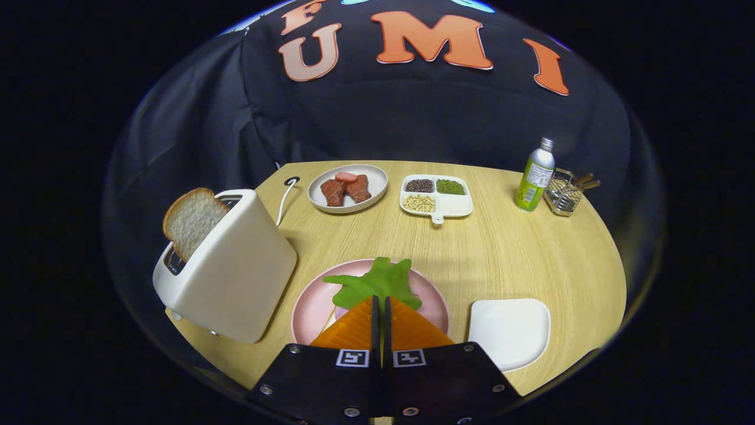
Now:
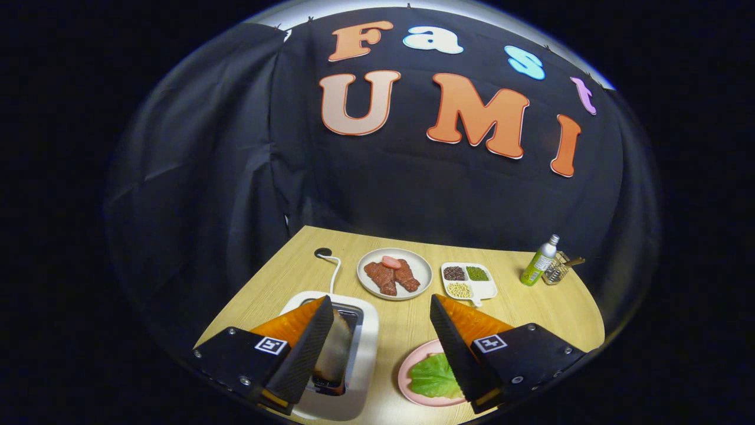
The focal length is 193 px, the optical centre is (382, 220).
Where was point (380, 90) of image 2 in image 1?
[326, 40]
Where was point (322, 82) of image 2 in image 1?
[280, 50]
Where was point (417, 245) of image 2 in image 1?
[388, 162]
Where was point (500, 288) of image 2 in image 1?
[480, 207]
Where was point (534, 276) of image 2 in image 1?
[530, 195]
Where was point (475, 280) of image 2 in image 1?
[444, 193]
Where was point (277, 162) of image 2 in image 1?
[259, 118]
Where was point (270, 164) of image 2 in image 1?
[253, 122]
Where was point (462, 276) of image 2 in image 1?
[429, 189]
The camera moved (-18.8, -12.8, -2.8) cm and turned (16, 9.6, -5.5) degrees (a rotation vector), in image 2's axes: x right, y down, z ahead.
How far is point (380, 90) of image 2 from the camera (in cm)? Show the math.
Same point in image 1: (326, 40)
Lens distortion: too large to triangulate
Depth ~ 51.9 cm
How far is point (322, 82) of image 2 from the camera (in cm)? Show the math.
Same point in image 1: (280, 50)
Lens distortion: too large to triangulate
Depth ~ 53.3 cm
